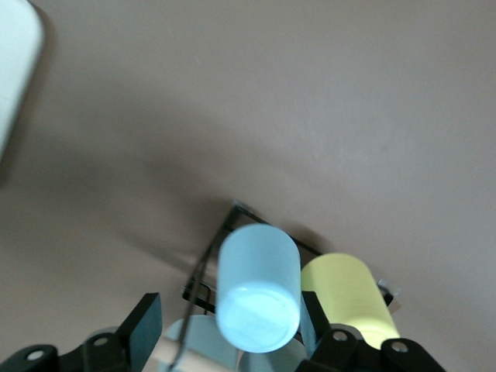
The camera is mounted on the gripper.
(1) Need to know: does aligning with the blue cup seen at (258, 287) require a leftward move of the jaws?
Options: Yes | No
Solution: No
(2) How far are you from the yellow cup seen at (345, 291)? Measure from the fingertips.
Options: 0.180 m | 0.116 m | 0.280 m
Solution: 0.116 m
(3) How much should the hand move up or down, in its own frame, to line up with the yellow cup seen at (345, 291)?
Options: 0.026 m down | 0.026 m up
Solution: 0.026 m down
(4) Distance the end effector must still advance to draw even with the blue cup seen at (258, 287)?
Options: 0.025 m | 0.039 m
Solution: 0.039 m
